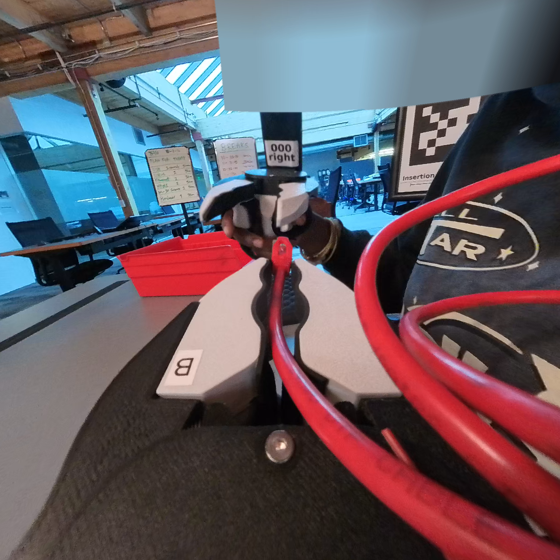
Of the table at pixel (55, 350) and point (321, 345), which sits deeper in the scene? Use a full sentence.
Of the two, the table at pixel (55, 350) and point (321, 345), the farther is the table at pixel (55, 350).
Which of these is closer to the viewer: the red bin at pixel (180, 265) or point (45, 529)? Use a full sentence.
Comparing the red bin at pixel (180, 265) and point (45, 529), the smaller distance from the camera belongs to point (45, 529).
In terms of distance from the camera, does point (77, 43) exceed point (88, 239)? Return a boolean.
True
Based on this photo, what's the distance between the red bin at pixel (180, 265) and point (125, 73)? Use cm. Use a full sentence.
The 3D distance between the red bin at pixel (180, 265) and point (125, 73) comes to 491.7 centimeters.
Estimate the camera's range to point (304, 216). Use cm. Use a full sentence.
Point (304, 216) sits 25.3 centimeters from the camera.
